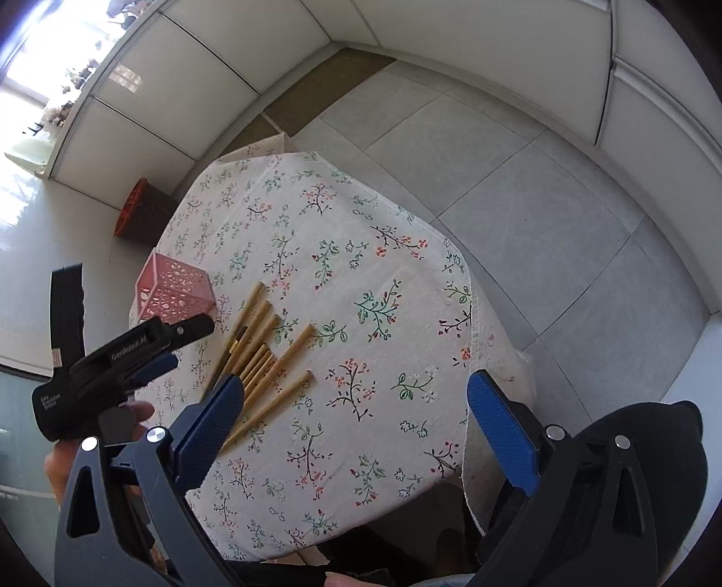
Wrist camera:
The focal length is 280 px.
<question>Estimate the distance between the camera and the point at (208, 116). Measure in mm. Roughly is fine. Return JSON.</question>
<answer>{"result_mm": 848}</answer>
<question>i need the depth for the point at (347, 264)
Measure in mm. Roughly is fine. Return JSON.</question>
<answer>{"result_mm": 271}</answer>
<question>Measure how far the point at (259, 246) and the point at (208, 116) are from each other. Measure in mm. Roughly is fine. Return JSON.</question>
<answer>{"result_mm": 985}</answer>
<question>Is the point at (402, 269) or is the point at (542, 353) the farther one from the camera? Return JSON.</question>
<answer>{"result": "point at (542, 353)"}</answer>
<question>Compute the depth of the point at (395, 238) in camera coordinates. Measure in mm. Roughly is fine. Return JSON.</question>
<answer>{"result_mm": 271}</answer>
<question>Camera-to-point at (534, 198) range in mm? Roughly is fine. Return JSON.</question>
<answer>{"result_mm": 435}</answer>
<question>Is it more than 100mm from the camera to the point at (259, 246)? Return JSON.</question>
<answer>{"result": true}</answer>
